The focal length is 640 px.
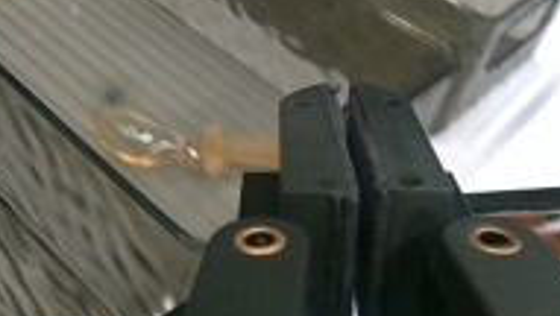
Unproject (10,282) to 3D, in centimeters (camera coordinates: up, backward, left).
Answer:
(-3.7, -19.7, 8.2)

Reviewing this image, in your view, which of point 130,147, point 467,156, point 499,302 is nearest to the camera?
point 499,302

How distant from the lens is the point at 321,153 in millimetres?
90

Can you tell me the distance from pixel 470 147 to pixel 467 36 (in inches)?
2.77

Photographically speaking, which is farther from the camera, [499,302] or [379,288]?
[379,288]

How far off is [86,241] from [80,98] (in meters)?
0.11

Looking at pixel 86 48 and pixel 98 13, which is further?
pixel 98 13

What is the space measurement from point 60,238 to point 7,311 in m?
0.03

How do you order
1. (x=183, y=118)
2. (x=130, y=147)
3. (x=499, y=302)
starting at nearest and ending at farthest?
(x=499, y=302) < (x=130, y=147) < (x=183, y=118)

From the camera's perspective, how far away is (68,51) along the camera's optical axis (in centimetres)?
33.2

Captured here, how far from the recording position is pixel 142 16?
0.37 metres

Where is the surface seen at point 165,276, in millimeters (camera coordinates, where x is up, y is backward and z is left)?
(-35, -192, 34)

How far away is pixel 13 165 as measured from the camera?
232 millimetres

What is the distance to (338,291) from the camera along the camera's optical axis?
3.27 inches

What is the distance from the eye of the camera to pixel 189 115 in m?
0.32

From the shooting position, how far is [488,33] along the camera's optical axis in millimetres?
302

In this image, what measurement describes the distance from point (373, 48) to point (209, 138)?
0.289 ft

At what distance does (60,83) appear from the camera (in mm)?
313

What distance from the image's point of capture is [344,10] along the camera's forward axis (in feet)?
0.96

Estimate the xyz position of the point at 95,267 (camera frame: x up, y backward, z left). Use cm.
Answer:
(-3.8, -22.5, 6.4)

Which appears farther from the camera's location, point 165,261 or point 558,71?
point 558,71

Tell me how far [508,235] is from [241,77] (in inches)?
11.17
